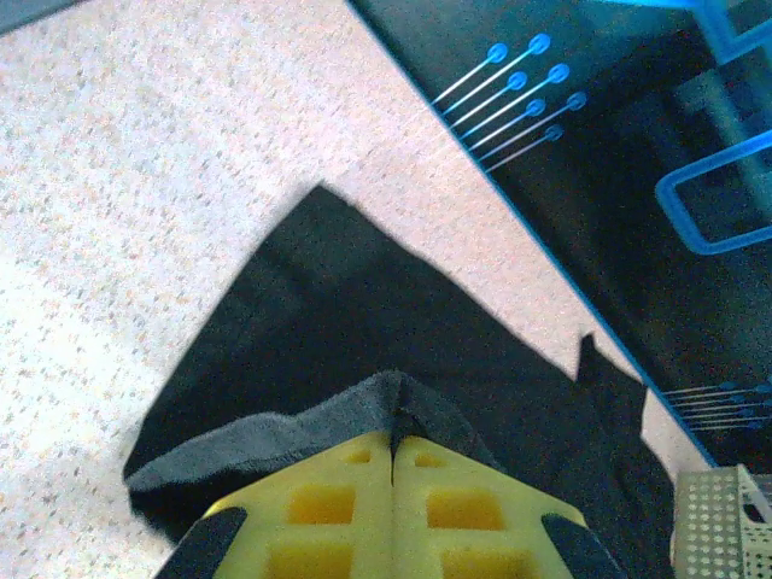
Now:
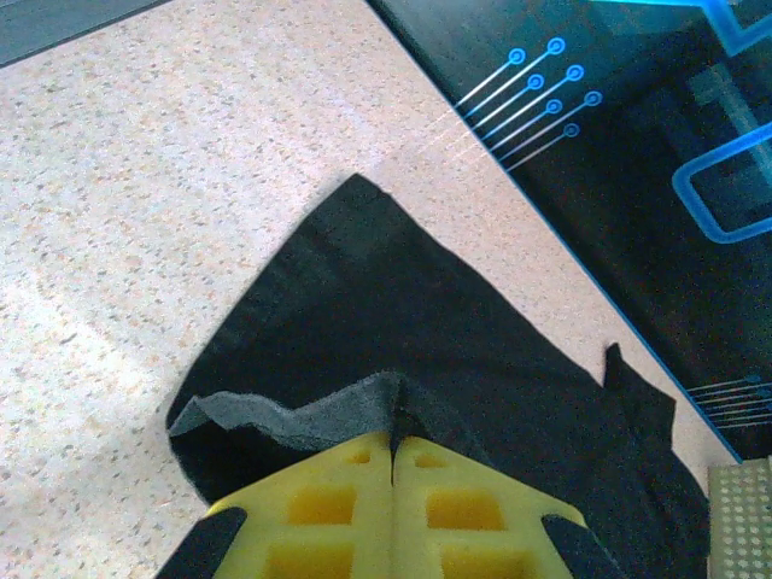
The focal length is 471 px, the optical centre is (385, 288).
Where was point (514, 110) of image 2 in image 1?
[493, 110]
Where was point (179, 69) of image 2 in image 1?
[110, 76]
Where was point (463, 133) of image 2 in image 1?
[438, 133]
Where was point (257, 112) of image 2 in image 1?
[203, 123]
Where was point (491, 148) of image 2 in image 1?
[469, 148]
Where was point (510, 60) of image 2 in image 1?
[491, 57]
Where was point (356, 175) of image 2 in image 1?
[317, 188]
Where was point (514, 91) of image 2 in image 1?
[494, 89]
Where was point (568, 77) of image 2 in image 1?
[551, 78]
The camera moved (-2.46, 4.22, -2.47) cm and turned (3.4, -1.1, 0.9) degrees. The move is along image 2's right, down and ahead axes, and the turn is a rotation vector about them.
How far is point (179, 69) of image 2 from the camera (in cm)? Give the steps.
Same point in image 1: (110, 76)
Lens distortion: small
Corrected for the turn = (110, 76) rotated by (-3.4, 1.1, -0.9) degrees = (125, 115)
Parallax in x = 125 - 179 = -54 px
Pixels from centre = 125 - 385 = -260 px
Depth = (focal length * move right - pixels from centre * move ahead) / parallax = (471 * (-2.46) - (-260) * (-2.47)) / (-54) = (-1158.66 - 642.2) / (-54) = -1800.86 / (-54) = 33.3 cm
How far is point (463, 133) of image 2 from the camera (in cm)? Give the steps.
Same point in image 1: (438, 133)
Lens distortion: small
Corrected for the turn = (438, 133) rotated by (-3.4, 1.1, -0.9) degrees = (444, 162)
Parallax in y = 162 - 133 = 29 px
Pixels from centre = 162 - 288 = -126 px
Depth = (focal length * move down - pixels from centre * move ahead) / parallax = (471 * 4.22 - (-126) * (-2.47)) / 29 = (1987.62 - 311.22) / 29 = 1676.4 / 29 = 57.8 cm
